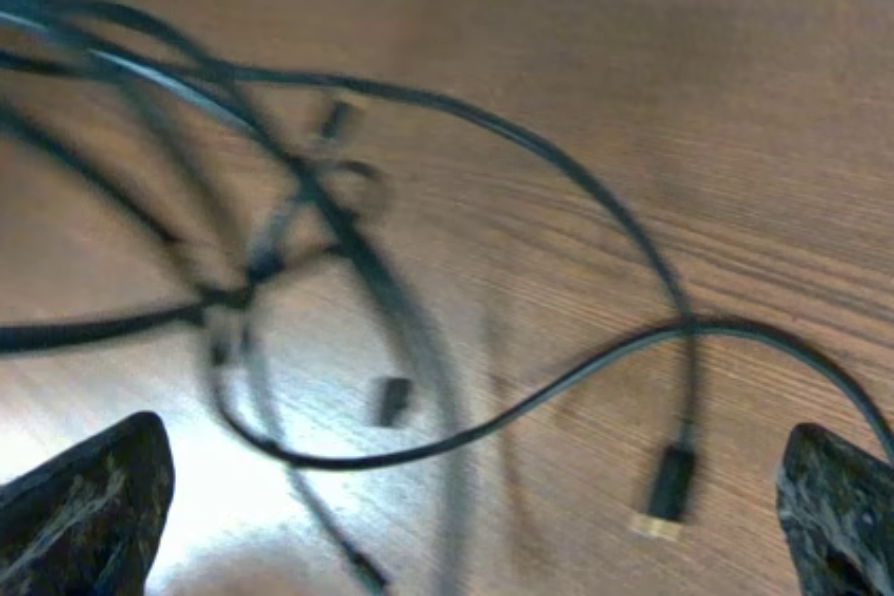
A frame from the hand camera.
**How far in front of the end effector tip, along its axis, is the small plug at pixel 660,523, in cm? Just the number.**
14.4

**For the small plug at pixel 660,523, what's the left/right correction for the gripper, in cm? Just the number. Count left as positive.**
-7.7

